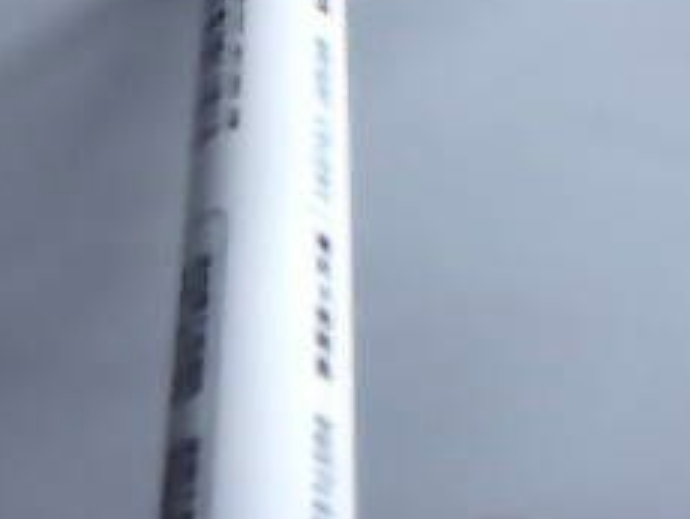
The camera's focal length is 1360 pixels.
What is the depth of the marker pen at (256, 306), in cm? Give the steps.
Physical size ≈ 1.4 cm
Edge pixels: (180, 298), (353, 317)
Size in the image = √((353 − 180)² + (317 − 298)²) = 174 px
Depth = focal length × physical size / size in the image = 1360 × 1.4 / 174 = 10.9 cm
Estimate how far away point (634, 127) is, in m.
0.16
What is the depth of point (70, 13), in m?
0.18
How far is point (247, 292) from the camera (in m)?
0.11
